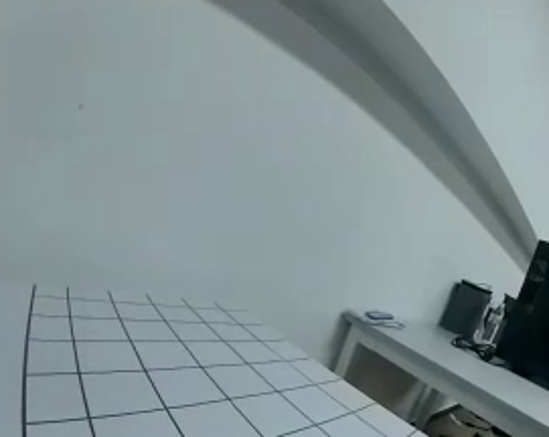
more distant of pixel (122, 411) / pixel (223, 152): Pixel (223, 152)
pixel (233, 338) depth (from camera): 448 mm
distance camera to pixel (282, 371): 377 mm
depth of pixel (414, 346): 743 mm
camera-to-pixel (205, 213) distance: 669 mm
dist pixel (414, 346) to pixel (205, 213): 648 mm
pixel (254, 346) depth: 439 mm
